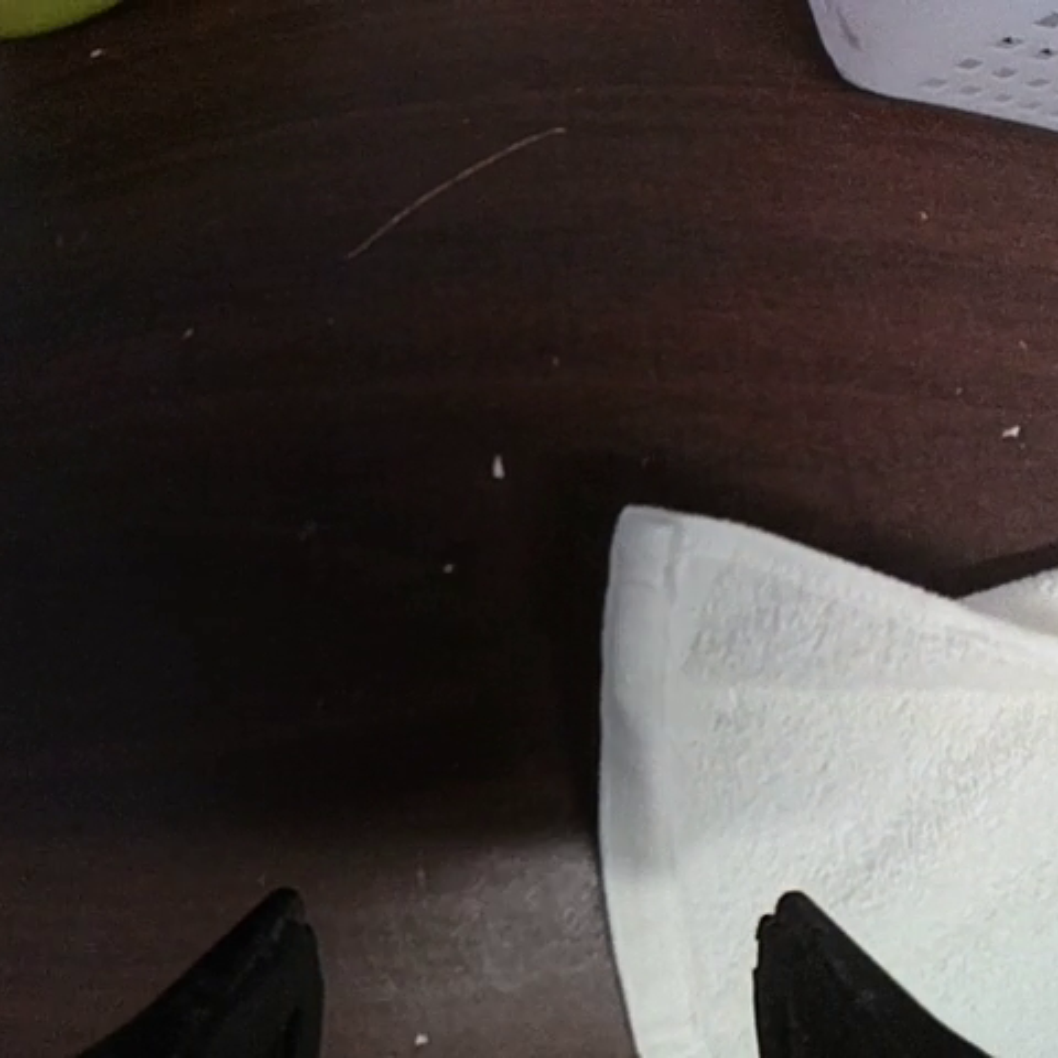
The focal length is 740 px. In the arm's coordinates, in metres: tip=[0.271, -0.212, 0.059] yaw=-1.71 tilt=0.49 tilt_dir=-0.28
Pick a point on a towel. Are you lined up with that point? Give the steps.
Towel: pixel (979, 772)
Where the gripper would land: (519, 830)
Error right in the image ≈ 0.106 m
Error up in the image ≈ 0.006 m
Image right, in the arm's axes = (cos(yaw), sin(yaw)) = (cos(-1.71), sin(-1.71)) = (-0.139, -0.990)
Image up, in the arm's axes = (-sin(yaw), cos(yaw)) = (0.990, -0.139)
Move = error right × image right + error up × image up = 0.106 × (-0.139, -0.990) + 0.006 × (0.990, -0.139) = (-0.009, -0.106) m
New position = tip + move = (0.271, -0.212) + (-0.009, -0.106) = (0.262, -0.318) m
Length of the move = √((-0.009)² + (-0.106)²) = 0.106 m
Lined up (within 0.02 m)? 0.106 ≥ 0.02, so no
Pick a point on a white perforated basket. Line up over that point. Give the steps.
White perforated basket: pixel (1052, 71)
Where the gripper would land: (519, 830)
Error right in the image ≈ 0.110 m
Error up in the image ≈ 0.157 m
Image right, in the arm's axes = (cos(yaw), sin(yaw)) = (cos(-1.71), sin(-1.71)) = (-0.139, -0.990)
Image up, in the arm's axes = (-sin(yaw), cos(yaw)) = (0.990, -0.139)
Move = error right × image right + error up × image up = 0.110 × (-0.139, -0.990) + 0.157 × (0.990, -0.139) = (0.140, -0.131) m
New position = tip + move = (0.271, -0.212) + (0.140, -0.131) = (0.411, -0.343) m
Length of the move = √(0.140² + (-0.131)²) = 0.192 m
Already lined up (within 0.02 m)? 0.192 ≥ 0.02, so no
